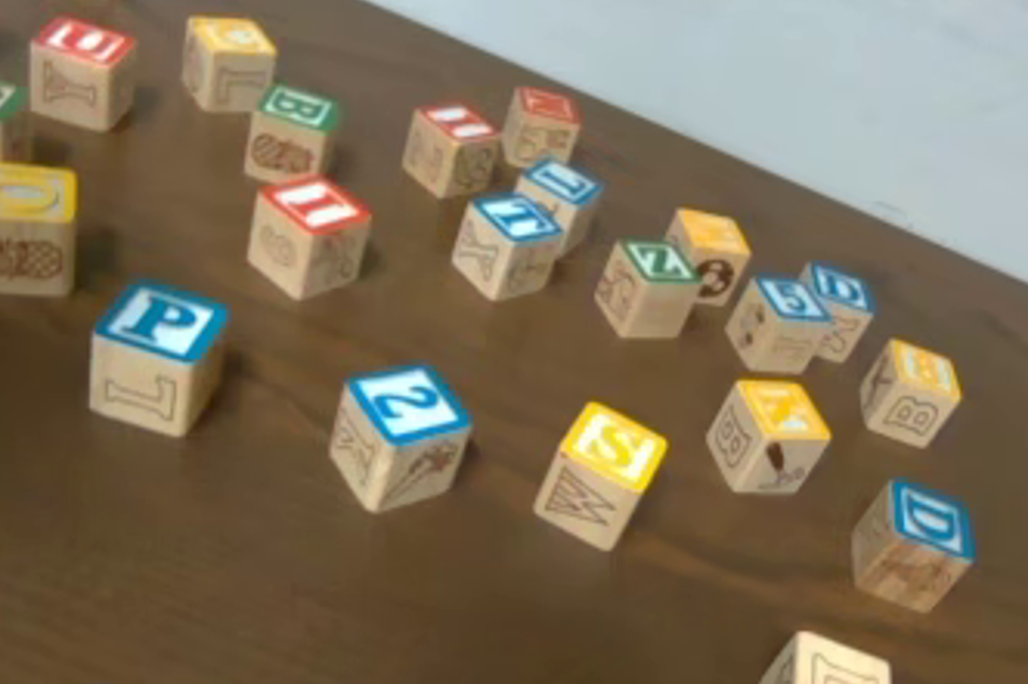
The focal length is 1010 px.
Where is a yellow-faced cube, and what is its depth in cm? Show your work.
Position in the image: (611, 453)
Edge pixels: (571, 533), (628, 420)
Span in the image = √((628 − 571)² + (533 − 420)²) = 127 px
True span ≈ 4.1 cm
Distance = focal length × true span / span in the image = 1010 × 4.1 / 127 = 32.6 cm
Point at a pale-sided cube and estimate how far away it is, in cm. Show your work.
Position in the image: (404, 422)
Edge pixels: (334, 452), (469, 418)
Span in the image = √((469 − 334)² + (452 − 418)²) = 139 px
True span ≈ 4.3 cm
Distance = focal length × true span / span in the image = 1010 × 4.3 / 139 = 31.2 cm
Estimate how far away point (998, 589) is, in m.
0.387
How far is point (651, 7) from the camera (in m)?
0.570
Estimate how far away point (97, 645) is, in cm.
24.6
